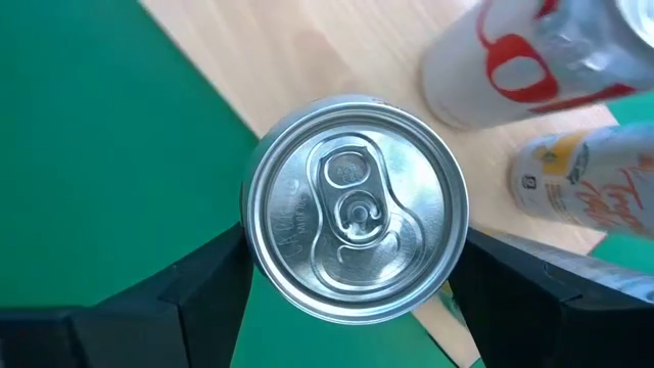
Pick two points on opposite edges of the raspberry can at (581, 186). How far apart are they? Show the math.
Real size: about 5.0 cm
Edges: (581, 131), (581, 224)
Size in pixels = 224 - 131 = 93 px
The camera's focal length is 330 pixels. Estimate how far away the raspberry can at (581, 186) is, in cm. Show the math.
Distance = focal length * real size / size in pixels = 330 * 5.0 / 93 = 17.7 cm
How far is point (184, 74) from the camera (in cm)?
24.3
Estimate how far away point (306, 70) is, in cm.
20.4
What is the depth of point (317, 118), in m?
0.087
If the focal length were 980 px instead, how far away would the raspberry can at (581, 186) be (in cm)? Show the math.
Distance = focal length * real size / size in pixels = 980 * 5.0 / 93 = 52.7 cm
